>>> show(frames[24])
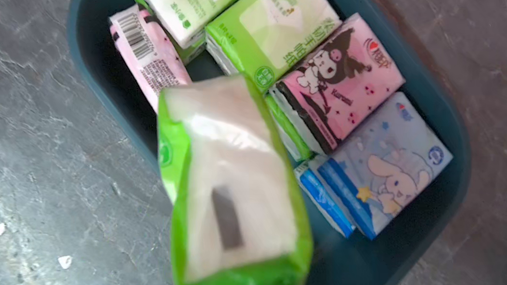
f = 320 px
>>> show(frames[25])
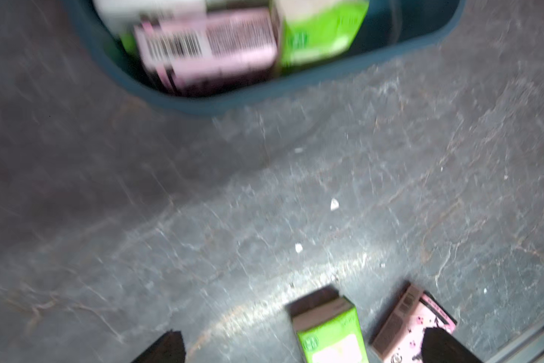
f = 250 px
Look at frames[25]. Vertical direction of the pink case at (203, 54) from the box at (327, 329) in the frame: up
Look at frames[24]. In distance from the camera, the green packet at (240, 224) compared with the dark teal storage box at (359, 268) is closer.
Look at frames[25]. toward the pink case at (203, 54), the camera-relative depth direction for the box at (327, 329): closer
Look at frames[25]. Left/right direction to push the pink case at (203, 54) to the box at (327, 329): right.
